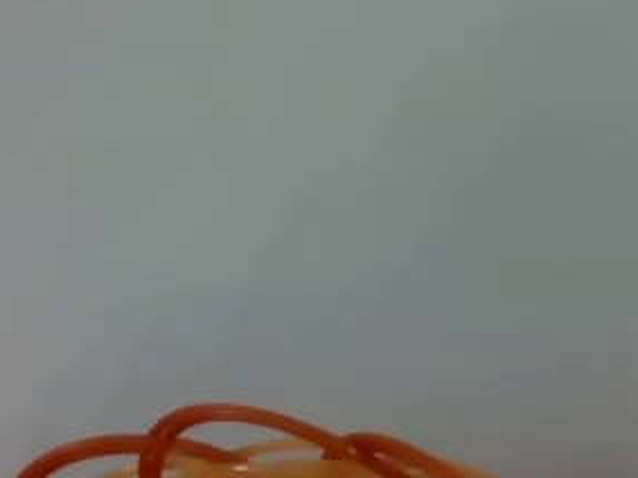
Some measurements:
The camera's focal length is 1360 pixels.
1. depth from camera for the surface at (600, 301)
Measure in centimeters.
That's 29.6 cm.
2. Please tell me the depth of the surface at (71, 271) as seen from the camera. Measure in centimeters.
Approximately 38.0 cm.
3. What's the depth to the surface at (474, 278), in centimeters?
31.4 cm, roughly.
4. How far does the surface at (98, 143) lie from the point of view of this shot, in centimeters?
Its depth is about 40.0 cm.
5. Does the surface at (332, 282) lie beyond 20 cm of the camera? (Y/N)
Y
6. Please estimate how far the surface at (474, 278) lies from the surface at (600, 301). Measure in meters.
Estimated: 0.032 m.
